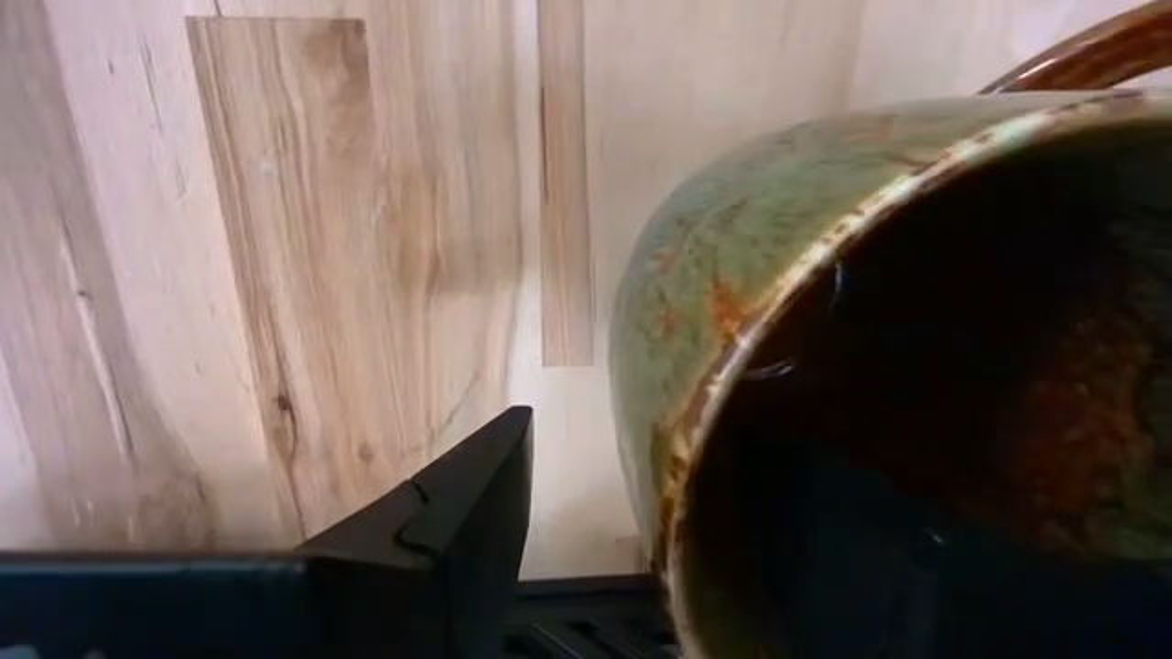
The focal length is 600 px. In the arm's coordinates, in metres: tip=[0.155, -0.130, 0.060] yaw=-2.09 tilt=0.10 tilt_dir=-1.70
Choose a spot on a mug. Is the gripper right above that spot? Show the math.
Mug: at (892, 293)
Where the gripper would land: (600, 316)
Offset right in the image ≈ 0.075 m
Offset up in the image ≈ 0.014 m
Image right, in the arm's axes = (cos(yaw), sin(yaw)) = (cos(-2.09), sin(-2.09)) = (-0.496, -0.868)
Image up, in the arm's axes = (-sin(yaw), cos(yaw)) = (0.868, -0.496)
Move = offset right × image right + offset up × image up = 0.075 × (-0.496, -0.868) + 0.014 × (0.868, -0.496) = (-0.025, -0.072) m
Goal = tip + move = (0.155, -0.130) + (-0.025, -0.072) = (0.130, -0.202) m
Length of the move = √((-0.025)² + (-0.072)²) = 0.076 m
Lined up (within 0.02 m)? 0.076 ≥ 0.02, so no
